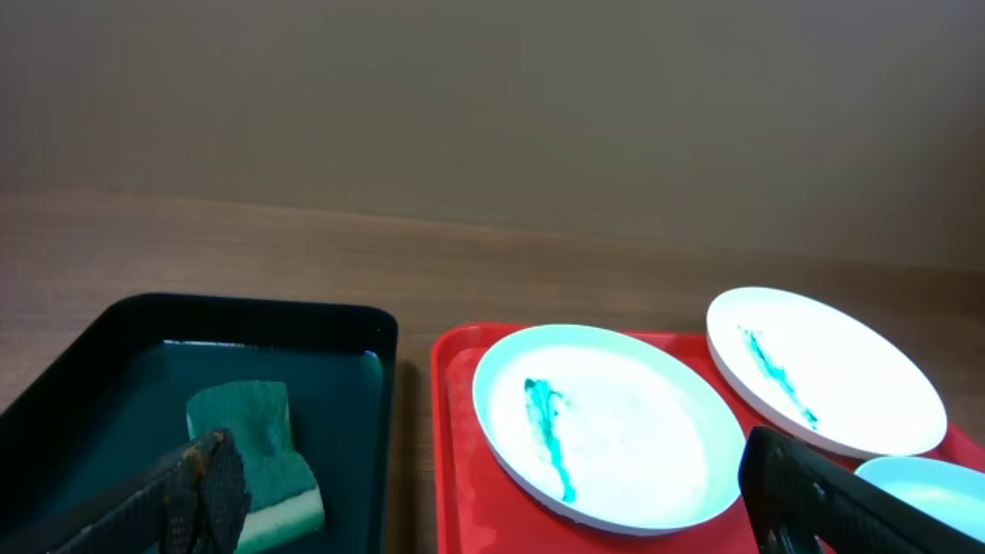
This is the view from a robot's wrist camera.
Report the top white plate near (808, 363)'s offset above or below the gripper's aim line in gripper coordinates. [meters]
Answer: 0.189 meters down
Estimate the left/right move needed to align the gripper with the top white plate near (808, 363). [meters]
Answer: 0.280 meters right
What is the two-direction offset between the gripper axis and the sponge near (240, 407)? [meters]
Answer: 0.139 meters left, 0.112 meters down
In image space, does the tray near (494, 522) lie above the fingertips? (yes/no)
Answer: no
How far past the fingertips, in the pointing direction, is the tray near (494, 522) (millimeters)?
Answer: 115 millimeters
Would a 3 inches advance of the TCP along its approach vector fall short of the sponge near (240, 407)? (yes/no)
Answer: yes
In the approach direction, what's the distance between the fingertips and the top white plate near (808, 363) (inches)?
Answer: 11.5 inches
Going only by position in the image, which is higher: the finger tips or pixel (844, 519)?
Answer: the finger tips
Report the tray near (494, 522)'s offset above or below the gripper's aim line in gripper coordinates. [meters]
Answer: 0.167 meters down
